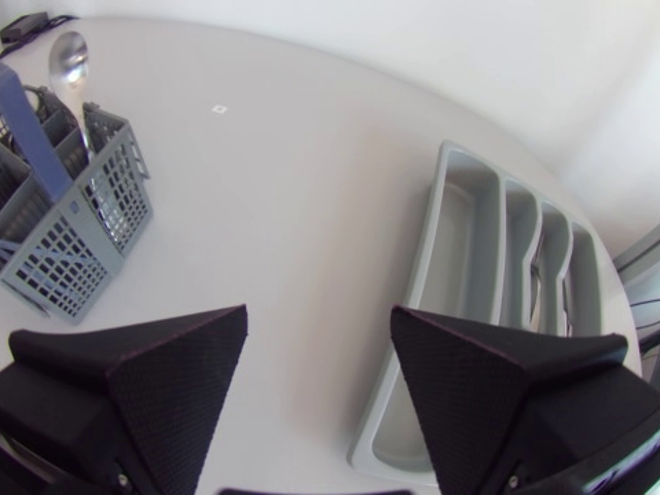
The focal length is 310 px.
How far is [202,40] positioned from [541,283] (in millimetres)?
701

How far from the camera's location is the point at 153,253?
26.1cm

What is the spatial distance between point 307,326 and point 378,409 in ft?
0.310

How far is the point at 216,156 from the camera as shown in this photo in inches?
13.17

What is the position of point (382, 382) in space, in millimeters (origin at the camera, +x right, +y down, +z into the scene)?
(39, 100, 213)

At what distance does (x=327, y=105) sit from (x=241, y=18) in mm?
326

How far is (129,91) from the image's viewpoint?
0.365 m

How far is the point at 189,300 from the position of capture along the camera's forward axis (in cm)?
24.9

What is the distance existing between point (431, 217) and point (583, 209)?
2.122 feet

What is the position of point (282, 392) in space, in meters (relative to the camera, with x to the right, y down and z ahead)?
(-0.037, 0.117, 0.231)

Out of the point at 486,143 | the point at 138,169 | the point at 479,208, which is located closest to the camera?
the point at 138,169

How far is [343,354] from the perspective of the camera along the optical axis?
257 mm

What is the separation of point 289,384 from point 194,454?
17.4cm

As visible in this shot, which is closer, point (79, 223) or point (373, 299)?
point (79, 223)

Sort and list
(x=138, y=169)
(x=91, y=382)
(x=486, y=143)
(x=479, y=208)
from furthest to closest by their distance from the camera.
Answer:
(x=486, y=143), (x=479, y=208), (x=138, y=169), (x=91, y=382)

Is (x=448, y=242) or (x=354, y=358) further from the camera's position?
(x=448, y=242)

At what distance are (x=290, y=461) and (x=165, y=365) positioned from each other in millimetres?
202

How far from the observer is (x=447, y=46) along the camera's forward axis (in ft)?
1.479

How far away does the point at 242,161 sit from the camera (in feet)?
1.108

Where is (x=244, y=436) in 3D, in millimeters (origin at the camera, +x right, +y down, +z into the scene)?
(-66, 149, 206)

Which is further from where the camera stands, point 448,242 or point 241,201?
point 448,242

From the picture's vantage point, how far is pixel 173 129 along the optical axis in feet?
1.121

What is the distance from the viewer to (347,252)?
30.9cm
